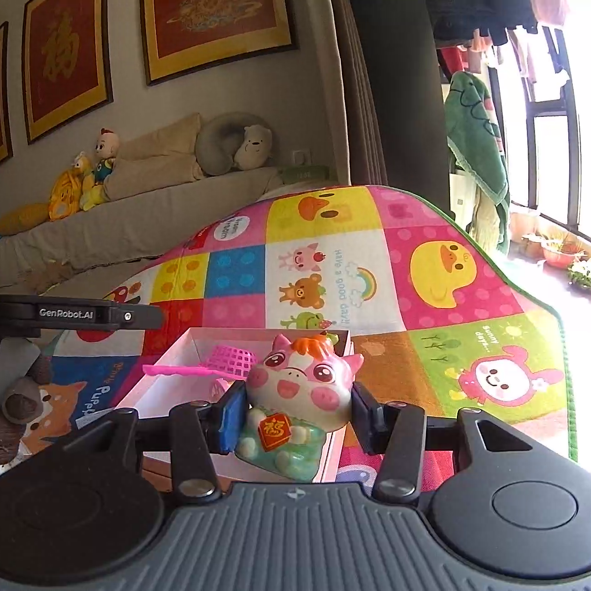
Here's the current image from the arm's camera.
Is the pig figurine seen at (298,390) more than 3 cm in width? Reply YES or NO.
YES.
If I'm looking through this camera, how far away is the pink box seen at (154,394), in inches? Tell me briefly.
The pink box seen at (154,394) lies at roughly 13.2 in from the camera.
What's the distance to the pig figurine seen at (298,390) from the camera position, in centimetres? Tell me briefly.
The pig figurine seen at (298,390) appears at a camera distance of 12.5 cm.
